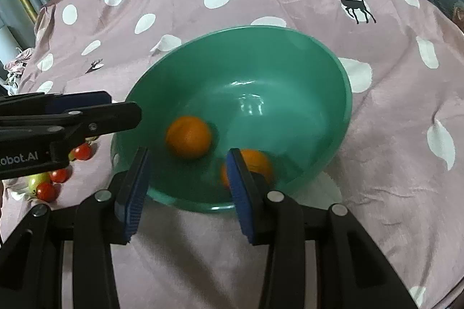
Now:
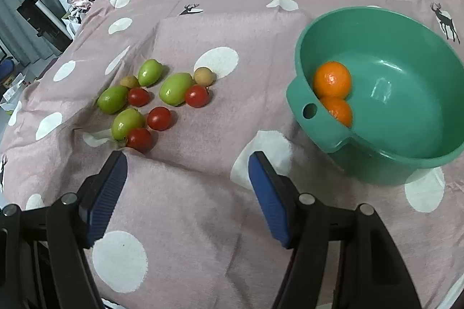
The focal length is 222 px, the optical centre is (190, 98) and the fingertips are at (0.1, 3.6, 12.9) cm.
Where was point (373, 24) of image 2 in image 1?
[231, 46]
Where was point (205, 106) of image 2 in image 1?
[90, 158]
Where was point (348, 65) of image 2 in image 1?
[215, 94]
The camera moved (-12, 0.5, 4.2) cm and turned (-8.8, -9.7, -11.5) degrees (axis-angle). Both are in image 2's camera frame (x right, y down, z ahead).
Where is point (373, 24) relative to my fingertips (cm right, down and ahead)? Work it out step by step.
In image 1: (231, 46)
Lens distortion: too large to triangulate
Estimated depth ≈ 19.0 cm
Right of the camera ≈ 22.4 cm
Down from the camera ≈ -9.0 cm
Offset = (right, down, depth) - fingertips = (22.4, -9.0, 19.0) - (0.1, 3.6, 12.9) = (22.3, -12.6, 6.1) cm
Is that point where the fingertips would close? no
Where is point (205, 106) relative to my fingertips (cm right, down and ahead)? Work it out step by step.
In image 1: (90, 158)
Lens distortion: too large to triangulate
Estimated depth ≈ 27.5 cm
Right of the camera = (x - centre x) × depth / focal length = (205 - 190) × 27.5 / 222 = 1.9 cm
Down from the camera = (y - centre y) × depth / focal length = (106 - 98) × 27.5 / 222 = 1.0 cm
Offset = (right, down, depth) - fingertips = (1.9, 1.0, 27.5) - (0.1, 3.6, 12.9) = (1.8, -2.6, 14.6) cm
Is that point where the fingertips would close? no
